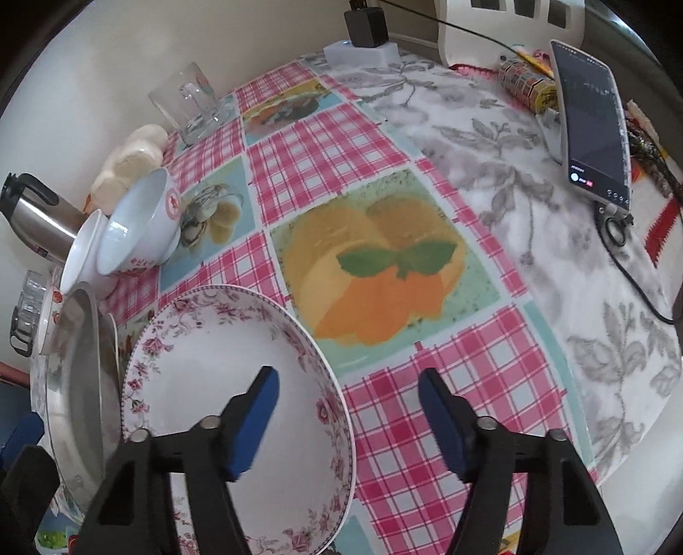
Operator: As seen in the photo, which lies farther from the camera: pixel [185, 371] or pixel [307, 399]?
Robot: Pixel [185, 371]
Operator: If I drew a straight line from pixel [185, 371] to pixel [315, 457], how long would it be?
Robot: 110 millimetres
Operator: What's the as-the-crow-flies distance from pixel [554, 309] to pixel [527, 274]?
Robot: 28 millimetres
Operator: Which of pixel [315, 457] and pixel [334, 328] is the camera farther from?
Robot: Pixel [334, 328]
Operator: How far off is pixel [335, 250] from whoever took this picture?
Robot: 165 millimetres
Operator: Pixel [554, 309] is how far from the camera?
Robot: 120 millimetres
